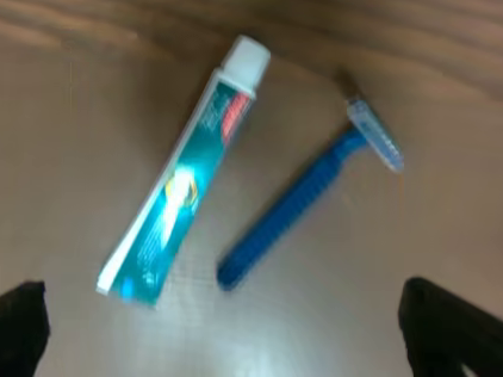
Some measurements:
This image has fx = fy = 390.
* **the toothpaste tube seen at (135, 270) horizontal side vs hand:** Left.
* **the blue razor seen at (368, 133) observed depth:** 200 millimeters.
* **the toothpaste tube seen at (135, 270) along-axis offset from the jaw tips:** 83 millimeters.
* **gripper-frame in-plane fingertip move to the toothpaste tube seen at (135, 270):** Left 41 millimeters; down 64 millimeters.
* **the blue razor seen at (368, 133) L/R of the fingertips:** Right.
